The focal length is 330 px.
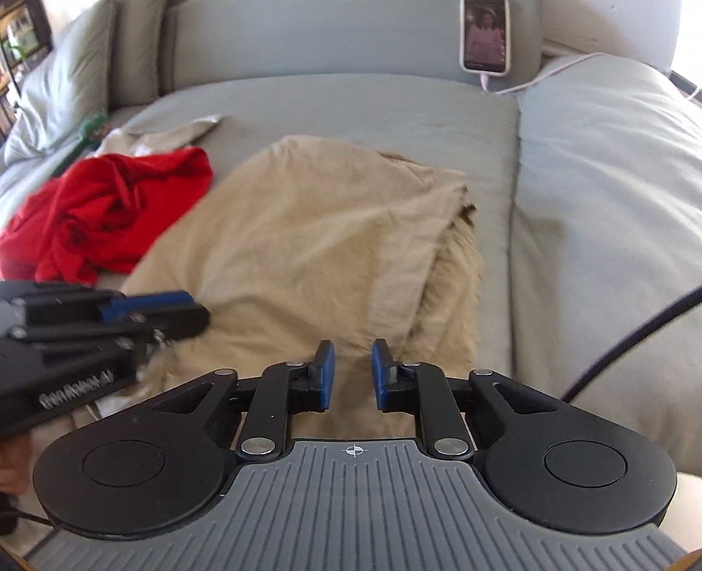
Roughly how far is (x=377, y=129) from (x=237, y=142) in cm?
19.5

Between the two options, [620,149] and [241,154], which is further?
[241,154]

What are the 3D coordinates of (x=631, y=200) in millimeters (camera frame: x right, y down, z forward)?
(226, -65, 197)

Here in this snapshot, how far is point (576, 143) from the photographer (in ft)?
0.879

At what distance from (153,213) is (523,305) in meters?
0.327

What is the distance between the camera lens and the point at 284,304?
0.556 feet

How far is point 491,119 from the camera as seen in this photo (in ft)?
1.334

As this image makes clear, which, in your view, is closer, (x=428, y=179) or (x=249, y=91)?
(x=428, y=179)

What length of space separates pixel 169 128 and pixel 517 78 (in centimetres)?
63.6

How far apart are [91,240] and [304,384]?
0.283 m

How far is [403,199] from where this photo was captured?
9.03 inches

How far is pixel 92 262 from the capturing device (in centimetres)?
23.4

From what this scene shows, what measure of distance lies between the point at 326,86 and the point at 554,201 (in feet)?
1.454

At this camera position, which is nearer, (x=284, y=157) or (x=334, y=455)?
(x=334, y=455)

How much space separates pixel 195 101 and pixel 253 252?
0.601 m

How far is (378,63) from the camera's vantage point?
0.527m

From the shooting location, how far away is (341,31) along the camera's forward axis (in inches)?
20.25

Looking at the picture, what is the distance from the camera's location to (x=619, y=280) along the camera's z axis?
173mm

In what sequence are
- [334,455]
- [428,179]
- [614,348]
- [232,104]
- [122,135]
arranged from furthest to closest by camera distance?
[232,104] → [122,135] → [428,179] → [614,348] → [334,455]

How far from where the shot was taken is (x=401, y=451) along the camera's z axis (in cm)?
5.7

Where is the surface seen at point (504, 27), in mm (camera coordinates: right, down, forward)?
(252, -436, 403)

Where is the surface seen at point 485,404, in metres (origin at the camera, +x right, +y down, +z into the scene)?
(0.032, 0.032, 0.075)

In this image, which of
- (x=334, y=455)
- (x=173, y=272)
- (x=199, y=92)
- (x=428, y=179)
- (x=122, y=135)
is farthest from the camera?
(x=199, y=92)
